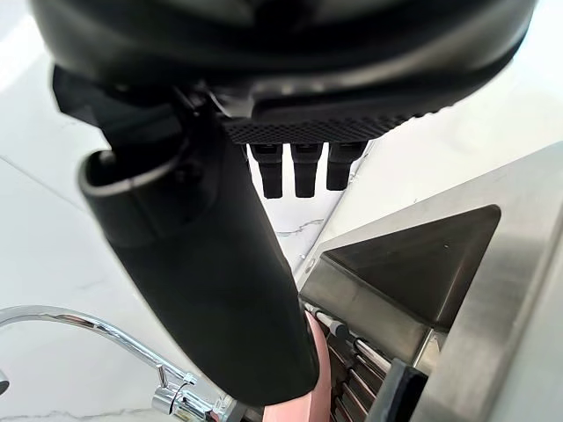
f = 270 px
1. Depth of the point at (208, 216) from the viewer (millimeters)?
About 51 mm.
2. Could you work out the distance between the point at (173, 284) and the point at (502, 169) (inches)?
About 4.9 in.
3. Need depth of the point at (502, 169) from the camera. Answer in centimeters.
About 10.5 cm.
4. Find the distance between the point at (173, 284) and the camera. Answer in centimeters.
About 5.5 cm.
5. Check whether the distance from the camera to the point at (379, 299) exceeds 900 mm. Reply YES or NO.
NO.
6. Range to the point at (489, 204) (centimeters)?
About 10.1 cm.
